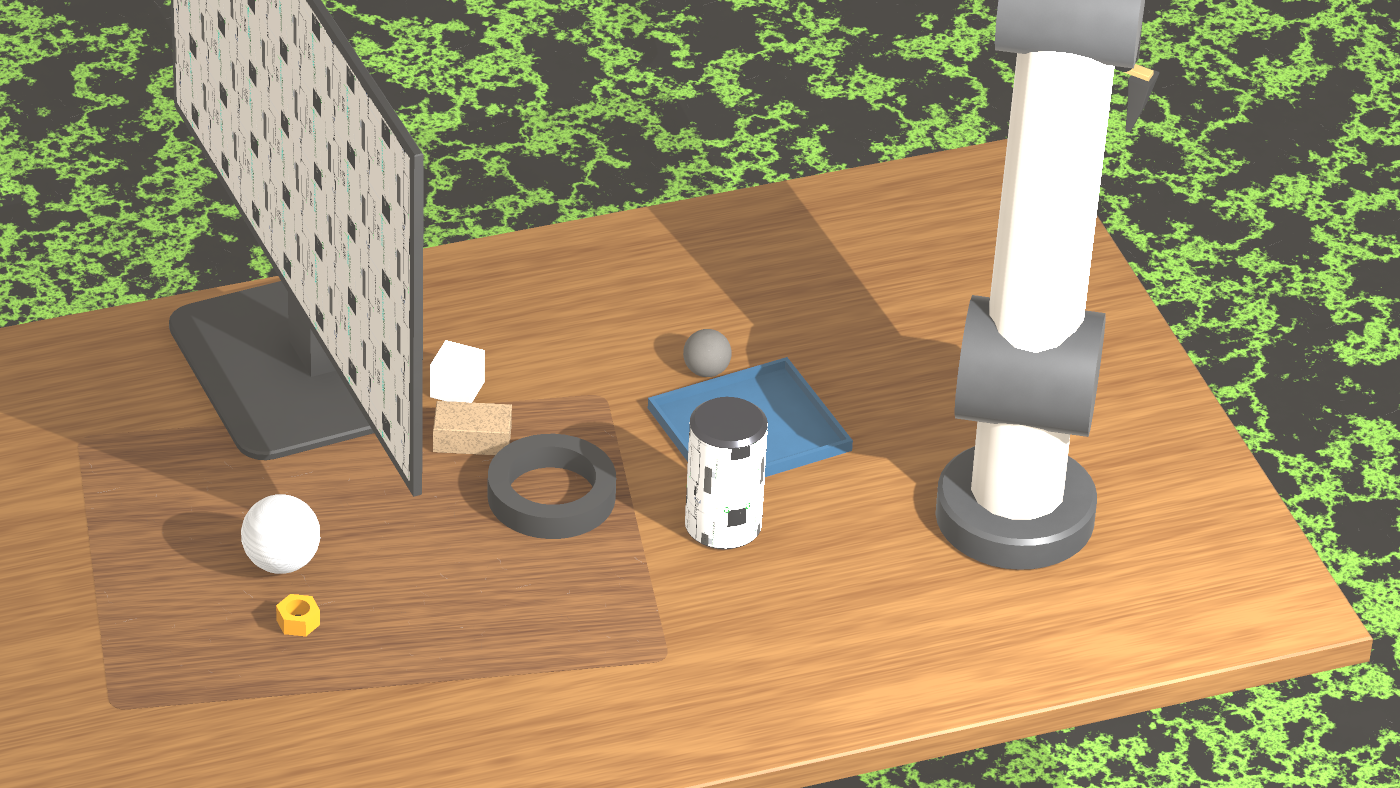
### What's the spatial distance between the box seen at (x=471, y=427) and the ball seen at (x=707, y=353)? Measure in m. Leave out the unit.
0.2

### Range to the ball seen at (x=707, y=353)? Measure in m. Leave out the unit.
4.6

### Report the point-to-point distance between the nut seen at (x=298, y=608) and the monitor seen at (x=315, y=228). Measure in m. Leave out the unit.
0.3

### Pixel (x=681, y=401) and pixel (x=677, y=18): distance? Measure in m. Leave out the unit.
1.8

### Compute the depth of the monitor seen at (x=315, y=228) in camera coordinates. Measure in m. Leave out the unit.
4.4

